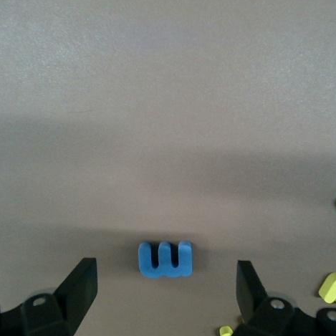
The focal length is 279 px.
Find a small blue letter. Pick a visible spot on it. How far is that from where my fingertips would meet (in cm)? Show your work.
Where the fingertips would meet: at (166, 277), depth ≈ 16.4 cm
Small blue letter: at (164, 259), depth ≈ 19.0 cm
Forward = object depth − fingertip depth = 19.0 − 16.4 = 2.6 cm
Right of the fingertips ≈ -0.3 cm
Down from the fingertips ≈ -0.2 cm
Distance = √(forward² + right² + down²) = √(2.6² + (-0.3)² + (-0.2)²) = 2.6 cm
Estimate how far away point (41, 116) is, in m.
0.172
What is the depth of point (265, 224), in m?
0.195
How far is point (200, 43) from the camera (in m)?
0.166
